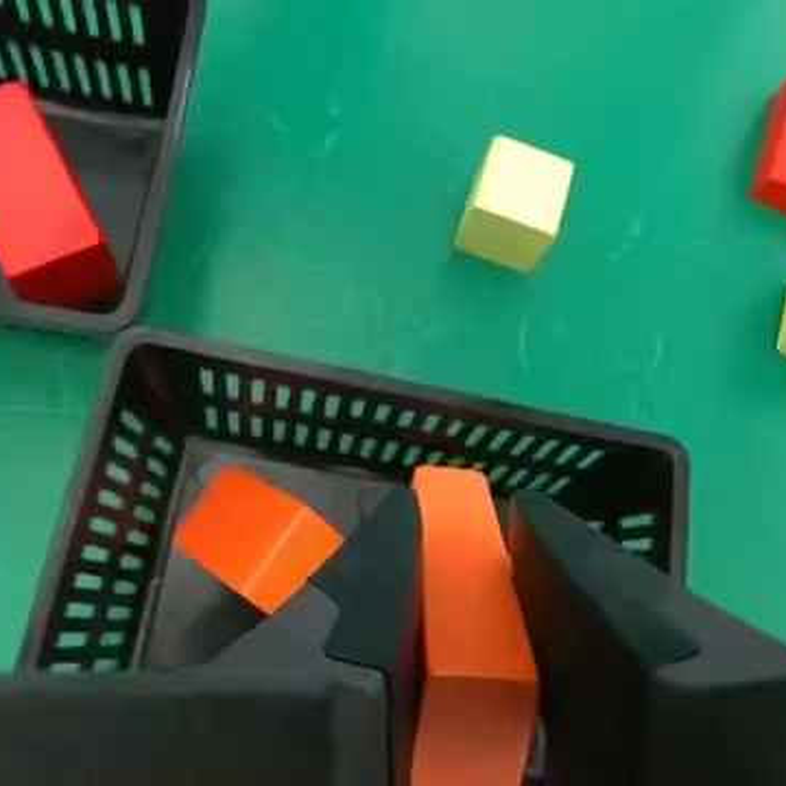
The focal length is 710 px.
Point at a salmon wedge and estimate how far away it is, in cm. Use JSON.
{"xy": [256, 538], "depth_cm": 20.9}
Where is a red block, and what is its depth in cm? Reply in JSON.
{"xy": [25, 186], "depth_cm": 22.2}
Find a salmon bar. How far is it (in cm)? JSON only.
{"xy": [455, 592], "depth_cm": 8.8}
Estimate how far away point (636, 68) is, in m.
0.318
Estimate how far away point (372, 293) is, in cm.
26.9
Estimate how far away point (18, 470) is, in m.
0.230
